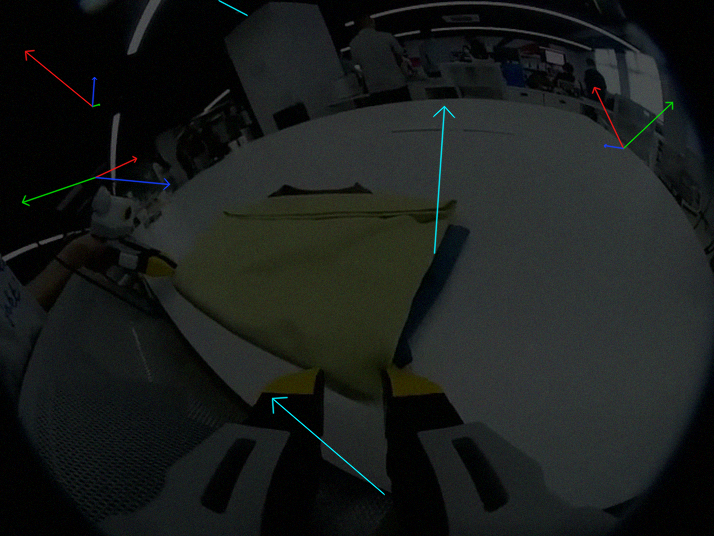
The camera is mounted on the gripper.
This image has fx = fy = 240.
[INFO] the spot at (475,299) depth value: 5.7 in.
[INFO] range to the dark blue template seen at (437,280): 6.3 in.
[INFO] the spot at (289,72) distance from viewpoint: 80.9 in.
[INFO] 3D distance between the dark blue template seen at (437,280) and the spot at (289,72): 125.0 in.
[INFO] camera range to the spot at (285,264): 8.6 in.
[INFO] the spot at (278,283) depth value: 7.9 in.
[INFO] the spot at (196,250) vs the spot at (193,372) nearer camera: The spot at (193,372).
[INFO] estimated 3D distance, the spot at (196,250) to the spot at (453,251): 13.7 in.
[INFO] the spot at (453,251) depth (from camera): 6.9 in.
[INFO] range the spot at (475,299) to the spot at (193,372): 9.7 in.
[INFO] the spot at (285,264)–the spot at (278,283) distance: 1.0 in.
